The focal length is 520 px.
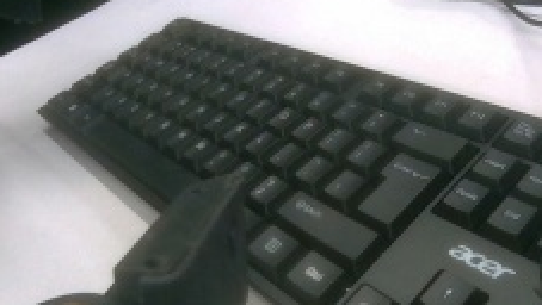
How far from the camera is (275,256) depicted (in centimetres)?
19.4

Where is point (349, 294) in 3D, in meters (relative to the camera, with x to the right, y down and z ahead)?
(0.027, 0.049, 0.174)

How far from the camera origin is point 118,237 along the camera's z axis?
268mm

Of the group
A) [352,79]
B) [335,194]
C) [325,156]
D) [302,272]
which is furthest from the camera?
[352,79]

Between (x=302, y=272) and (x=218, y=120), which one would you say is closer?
(x=302, y=272)

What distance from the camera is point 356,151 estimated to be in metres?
0.222

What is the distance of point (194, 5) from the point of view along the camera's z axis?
0.492 meters

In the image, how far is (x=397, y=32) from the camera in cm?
33.9

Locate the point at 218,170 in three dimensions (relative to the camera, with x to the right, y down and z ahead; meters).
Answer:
(-0.023, 0.009, 0.248)

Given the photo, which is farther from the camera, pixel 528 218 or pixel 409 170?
pixel 409 170

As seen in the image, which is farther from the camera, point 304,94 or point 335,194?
point 304,94

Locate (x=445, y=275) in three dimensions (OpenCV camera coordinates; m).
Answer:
(0.057, 0.040, 0.162)

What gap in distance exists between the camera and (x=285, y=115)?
0.263m

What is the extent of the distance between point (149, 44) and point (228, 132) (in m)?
0.154

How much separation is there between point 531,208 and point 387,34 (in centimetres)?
19.8

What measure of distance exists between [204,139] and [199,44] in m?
0.120

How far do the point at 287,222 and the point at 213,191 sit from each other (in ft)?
0.376

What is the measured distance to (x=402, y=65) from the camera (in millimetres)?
305

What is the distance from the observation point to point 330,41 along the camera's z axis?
0.357 m

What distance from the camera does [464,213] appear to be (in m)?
0.176

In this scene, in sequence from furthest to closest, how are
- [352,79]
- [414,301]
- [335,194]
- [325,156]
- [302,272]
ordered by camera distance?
1. [352,79]
2. [325,156]
3. [335,194]
4. [302,272]
5. [414,301]

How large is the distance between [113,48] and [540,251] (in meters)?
0.401

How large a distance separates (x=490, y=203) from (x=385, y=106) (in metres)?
0.082
